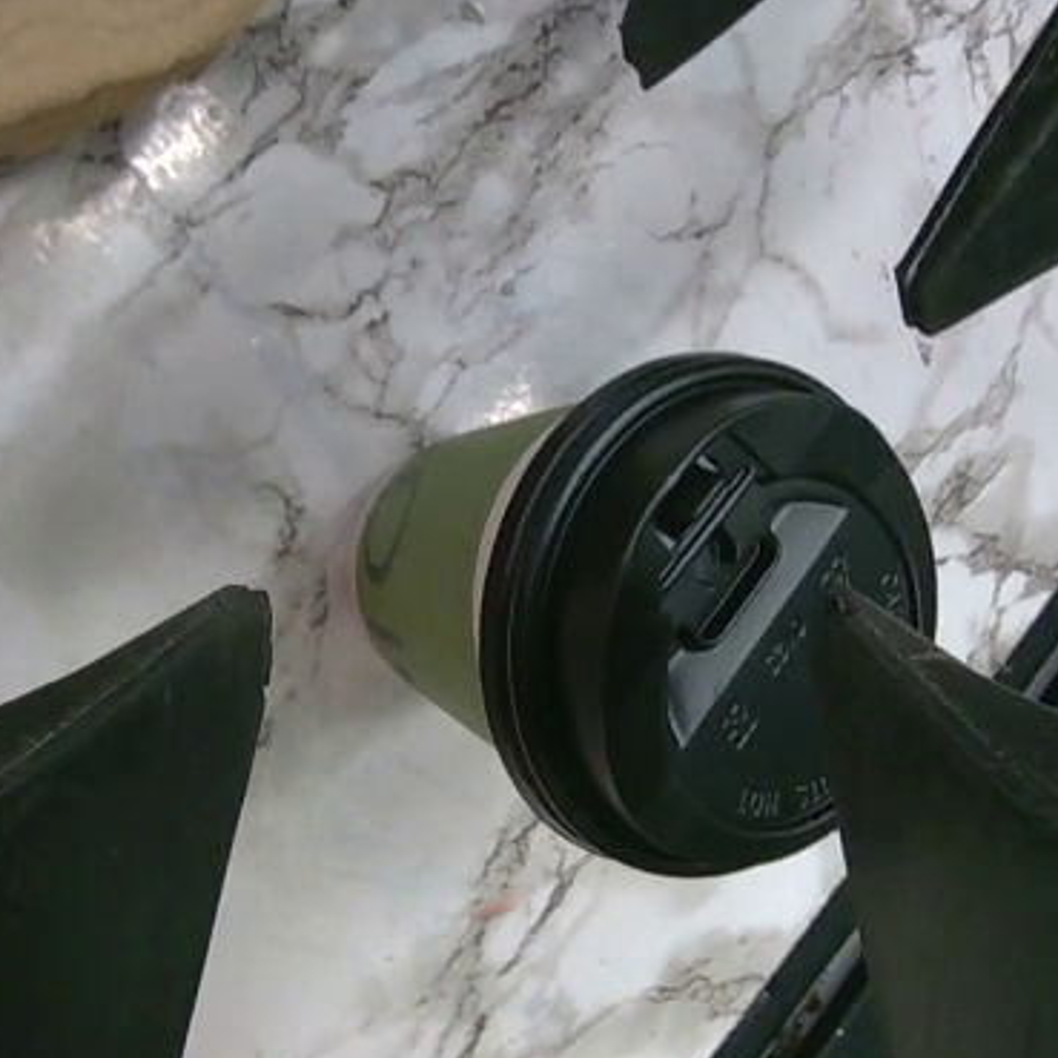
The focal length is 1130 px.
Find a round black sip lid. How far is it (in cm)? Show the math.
Pixel: (680, 523)
Opposite edges: (578, 842), (814, 383)
Size in the image = sqrt((814 - 578)^2 + (842 - 383)^2) = 516 px
True size: about 8.3 cm
Depth = focal length * true size / size in the image = 1130 * 8.3 / 516 = 18.2 cm
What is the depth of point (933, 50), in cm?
37.5
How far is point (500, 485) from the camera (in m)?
0.190
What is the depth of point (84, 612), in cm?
24.1
